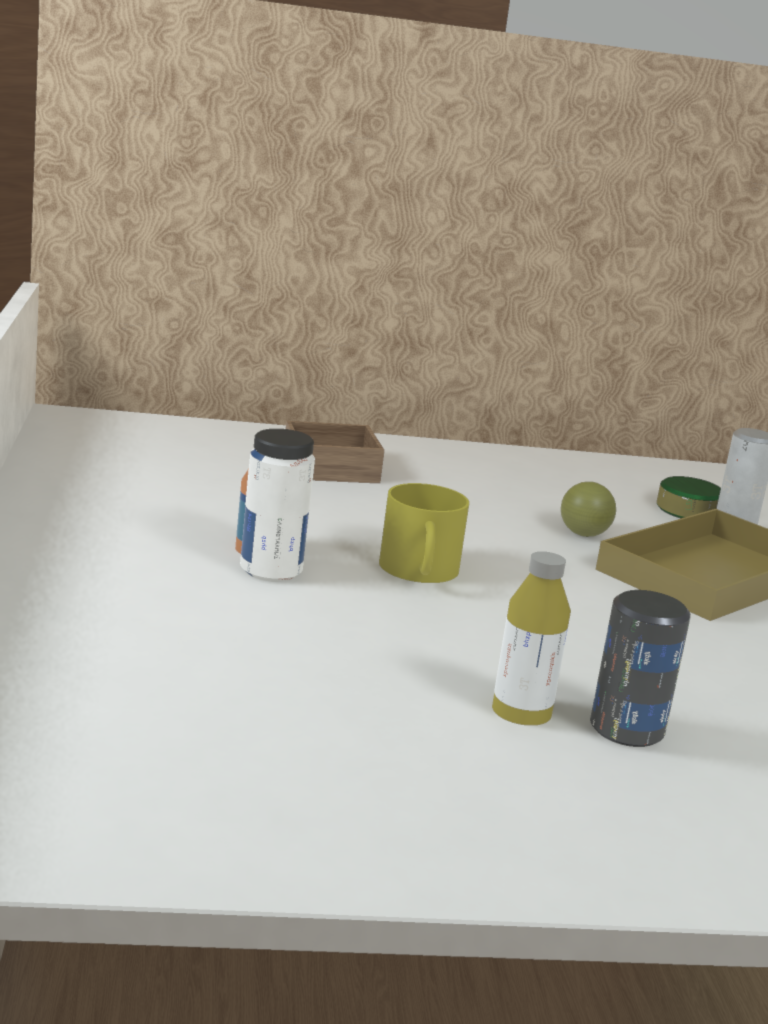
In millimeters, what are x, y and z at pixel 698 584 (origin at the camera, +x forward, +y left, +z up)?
(1461, -335, -77)

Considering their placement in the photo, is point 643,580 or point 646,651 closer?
point 646,651

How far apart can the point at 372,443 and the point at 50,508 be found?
1.453 ft

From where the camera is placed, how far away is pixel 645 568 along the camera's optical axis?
4.946 feet

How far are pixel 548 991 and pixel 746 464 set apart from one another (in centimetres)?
92.5

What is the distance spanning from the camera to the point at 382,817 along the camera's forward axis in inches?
40.42

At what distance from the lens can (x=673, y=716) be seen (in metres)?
1.24

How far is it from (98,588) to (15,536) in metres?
0.15

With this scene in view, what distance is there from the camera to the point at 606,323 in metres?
2.01

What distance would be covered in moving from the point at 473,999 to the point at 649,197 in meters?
1.21

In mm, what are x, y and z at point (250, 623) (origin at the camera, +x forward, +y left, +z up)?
(1315, 128, -107)

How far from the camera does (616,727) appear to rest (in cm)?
117.1

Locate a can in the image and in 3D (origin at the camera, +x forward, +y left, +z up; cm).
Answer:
(745, 475), at (167.7, -44.2, 4.5)

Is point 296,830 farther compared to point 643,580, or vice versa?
point 643,580

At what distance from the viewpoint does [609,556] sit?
60.66 inches

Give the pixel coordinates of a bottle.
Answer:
[533, 644]

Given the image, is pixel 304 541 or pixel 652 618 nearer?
pixel 652 618

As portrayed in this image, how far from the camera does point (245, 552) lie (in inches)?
55.69

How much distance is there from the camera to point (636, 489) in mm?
1858
